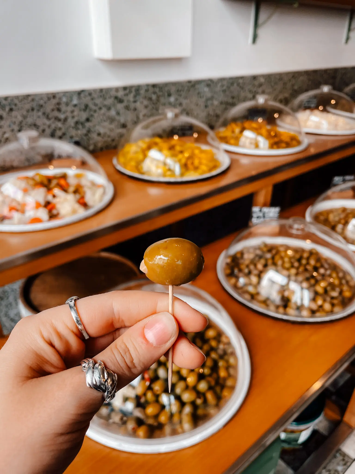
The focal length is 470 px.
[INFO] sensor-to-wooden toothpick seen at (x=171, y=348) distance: 22 centimeters.
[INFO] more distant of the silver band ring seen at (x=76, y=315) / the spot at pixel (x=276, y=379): The spot at pixel (x=276, y=379).
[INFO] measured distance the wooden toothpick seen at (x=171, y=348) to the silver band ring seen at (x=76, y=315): 5 centimeters.
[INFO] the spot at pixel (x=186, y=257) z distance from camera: 21 centimeters.
